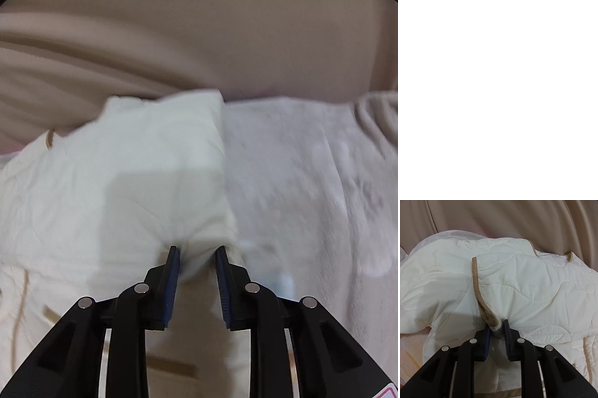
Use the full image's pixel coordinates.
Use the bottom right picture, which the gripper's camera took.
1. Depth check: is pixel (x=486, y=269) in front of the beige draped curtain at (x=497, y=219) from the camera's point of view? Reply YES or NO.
YES
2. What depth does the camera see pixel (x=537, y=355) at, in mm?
The depth is 63 mm.
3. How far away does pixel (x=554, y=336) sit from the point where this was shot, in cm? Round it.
About 11 cm from the camera.
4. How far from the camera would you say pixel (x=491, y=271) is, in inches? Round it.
It's 6 in away.
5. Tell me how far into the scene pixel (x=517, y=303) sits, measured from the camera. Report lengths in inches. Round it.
Roughly 5 in.
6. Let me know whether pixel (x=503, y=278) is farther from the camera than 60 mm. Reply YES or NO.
YES
